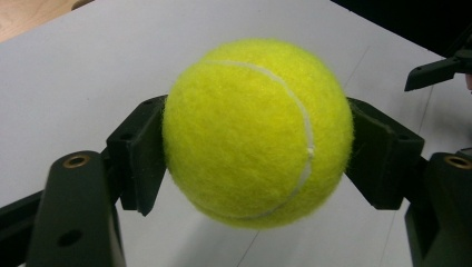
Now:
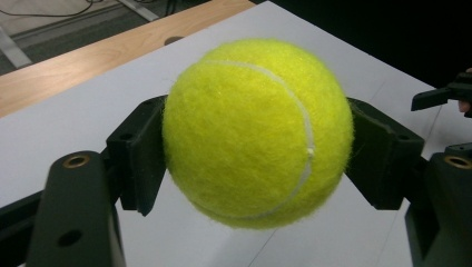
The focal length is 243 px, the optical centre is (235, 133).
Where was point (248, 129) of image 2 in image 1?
moved
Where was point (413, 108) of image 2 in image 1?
[408, 87]
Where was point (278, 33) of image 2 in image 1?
out of view
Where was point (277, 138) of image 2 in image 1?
moved
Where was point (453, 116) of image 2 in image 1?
[451, 90]
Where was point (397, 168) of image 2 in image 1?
on the gripper
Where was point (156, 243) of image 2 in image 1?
out of view
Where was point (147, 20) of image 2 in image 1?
out of view
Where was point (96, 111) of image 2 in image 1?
out of view
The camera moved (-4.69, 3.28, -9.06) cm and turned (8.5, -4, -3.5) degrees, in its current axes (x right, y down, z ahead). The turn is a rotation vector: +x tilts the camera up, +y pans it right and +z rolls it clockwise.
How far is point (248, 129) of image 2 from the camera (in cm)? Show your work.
Same point in image 1: it moved, so can't triangulate
Depth: about 7.2 cm
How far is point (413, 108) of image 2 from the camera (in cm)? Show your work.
Same point in image 1: (408, 87)
Lens distortion: small
Corrected for the turn = (408, 87) rotated by (-8.5, 4, 3.5) degrees = (434, 134)
Disparity in y = 134 - 108 = 26 px
Pixels from centre = 134 - 133 = 1 px
Depth = (focal length * move down - pixels from centre * move ahead) / disparity = (243 * 3.28 - 1 * (-9.06)) / 26 = (797.04 - (-9.06)) / 26 = 806.1 / 26 = 31.0 cm
